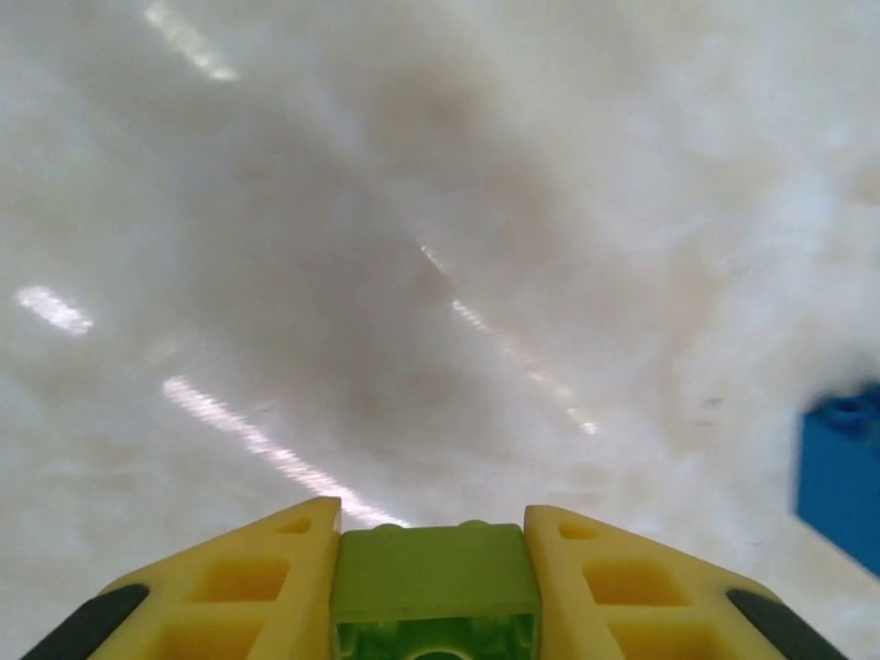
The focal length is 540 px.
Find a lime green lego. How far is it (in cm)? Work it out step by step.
Location: (426, 591)
Opposite edges: (333, 590), (538, 590)
Apparent size = 538 - 333 = 205 px
Real size: about 2.8 cm
Depth = focal length * real size / apparent size = 540 * 2.8 / 205 = 7.4 cm
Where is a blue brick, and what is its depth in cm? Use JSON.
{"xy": [839, 475], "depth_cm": 14.9}
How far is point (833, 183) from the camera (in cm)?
13.4
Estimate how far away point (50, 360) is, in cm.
10.8
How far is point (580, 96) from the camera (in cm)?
11.3
